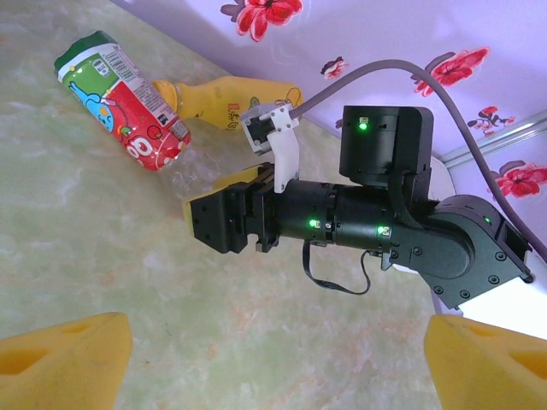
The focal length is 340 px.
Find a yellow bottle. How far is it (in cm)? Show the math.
Location: (217, 102)
Edge pixels: (228, 76), (228, 129)
Span in the image = 129 - 76 = 53 px
Actual span ~ 6.3 cm
Depth = focal length * actual span / span in the image = 340 * 6.3 / 53 = 40.4 cm
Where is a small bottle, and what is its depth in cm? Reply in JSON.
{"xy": [94, 68], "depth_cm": 28.3}
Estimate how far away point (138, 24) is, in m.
0.417
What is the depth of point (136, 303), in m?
0.299
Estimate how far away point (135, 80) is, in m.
0.301
